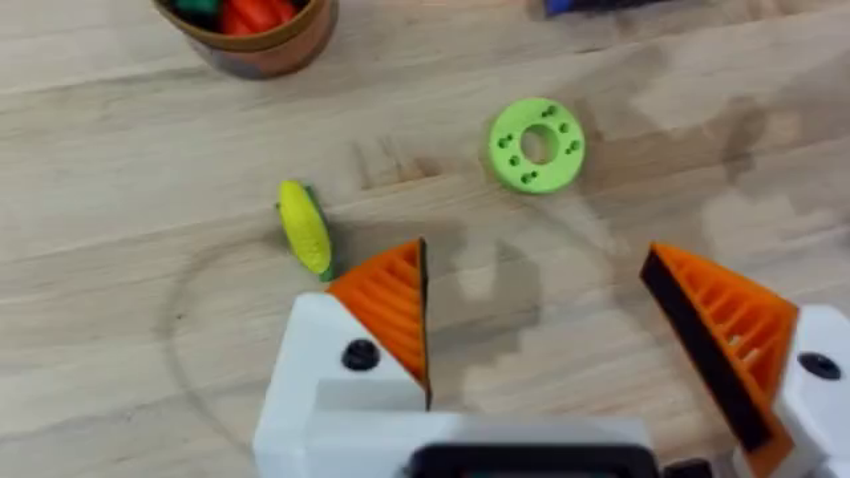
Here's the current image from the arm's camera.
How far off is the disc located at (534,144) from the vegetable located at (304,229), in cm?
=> About 22.8 centimeters.
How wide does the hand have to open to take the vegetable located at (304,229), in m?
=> About 0.035 meters.
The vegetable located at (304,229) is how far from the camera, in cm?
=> About 40.0 centimeters.
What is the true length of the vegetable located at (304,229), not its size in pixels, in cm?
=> About 8.8 centimeters.
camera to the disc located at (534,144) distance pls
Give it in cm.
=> About 45.9 centimeters.
